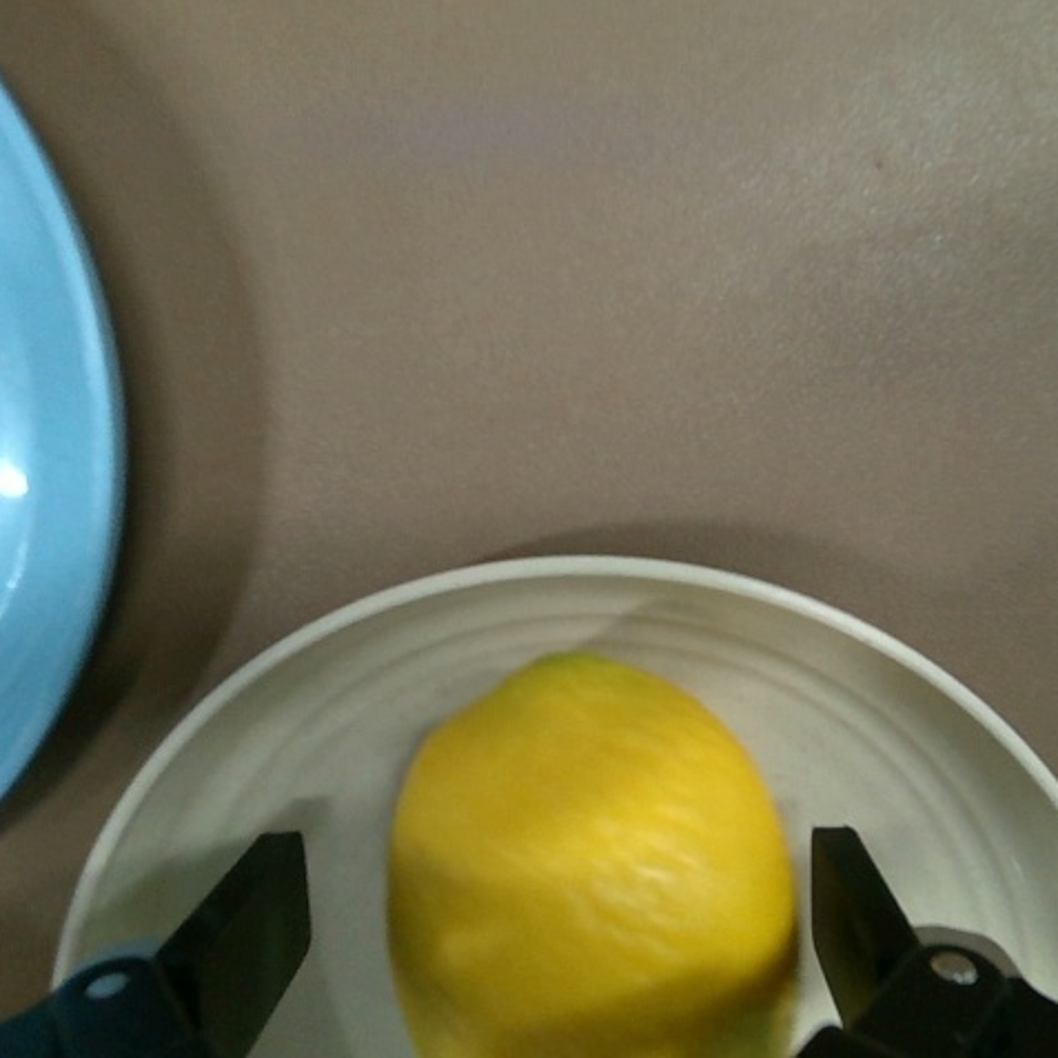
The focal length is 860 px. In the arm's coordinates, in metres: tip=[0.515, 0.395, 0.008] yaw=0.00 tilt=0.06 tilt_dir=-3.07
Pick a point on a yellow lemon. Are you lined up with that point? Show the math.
Yellow lemon: at (595, 859)
Spot straight below the gripper: (561, 841)
Error right in the picture ≈ 0.010 m
Error up in the picture ≈ 0.014 m (as if seen from straight overhead; perspective puts the point's pixel below the landing spot)
Picture right, in the arm's axes = (cos(yaw), sin(yaw)) = (cos(0.00), sin(0.00)) = (1.000, 0.000)
Picture up, in the arm's axes = (-sin(yaw), cos(yaw)) = (0.000, 1.000)
Move = error right × picture right + error up × picture up = 0.010 × (1.000, 0.000) + 0.014 × (0.000, 1.000) = (0.010, 0.014) m
Goal = tip + move = (0.515, 0.395) + (0.010, 0.014) = (0.525, 0.409) m
Distance to move = √(0.010² + 0.014²) = 0.017 m
Lined up (within 0.02 m)? 0.017 < 0.02, so yes
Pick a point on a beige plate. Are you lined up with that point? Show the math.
Beige plate: at (945, 728)
Spot straight below the gripper: (561, 841)
Error right in the picture ≈ 0.071 m
Error up in the picture ≈ 0.024 m
Picture right, in the arm's axes = (cos(yaw), sin(yaw)) = (cos(0.00), sin(0.00)) = (1.000, 0.000)
Picture up, in the arm's axes = (-sin(yaw), cos(yaw)) = (0.000, 1.000)
Move = error right × picture right + error up × picture up = 0.071 × (1.000, 0.000) + 0.024 × (0.000, 1.000) = (0.071, 0.024) m
Goal = tip + move = (0.515, 0.395) + (0.071, 0.024) = (0.586, 0.419) m
Distance to move = √(0.071² + 0.024²) = 0.075 m
Lined up (within 0.02 m)? 0.075 ≥ 0.02, so no
